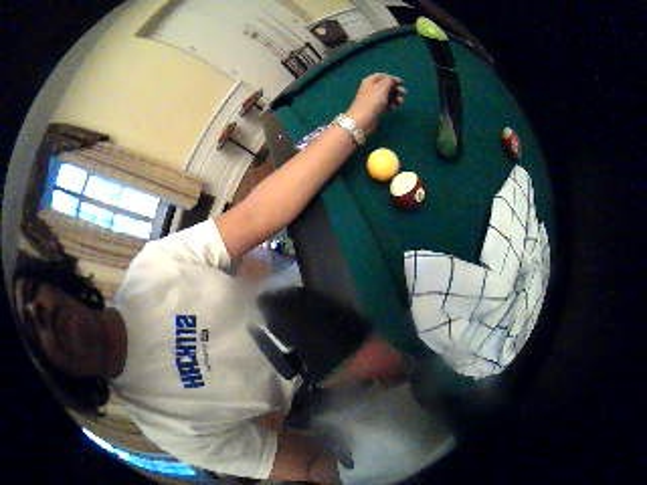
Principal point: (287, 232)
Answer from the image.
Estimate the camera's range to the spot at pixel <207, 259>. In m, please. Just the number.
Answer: 0.309
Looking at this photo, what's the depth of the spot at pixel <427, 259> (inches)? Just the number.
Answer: 6.6
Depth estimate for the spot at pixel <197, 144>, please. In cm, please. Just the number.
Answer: 166.9
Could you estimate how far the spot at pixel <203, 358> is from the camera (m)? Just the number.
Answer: 0.209
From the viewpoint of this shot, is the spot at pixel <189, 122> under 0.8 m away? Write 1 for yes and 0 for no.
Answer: 0
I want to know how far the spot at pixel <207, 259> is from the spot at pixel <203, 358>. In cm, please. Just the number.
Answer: 19.9
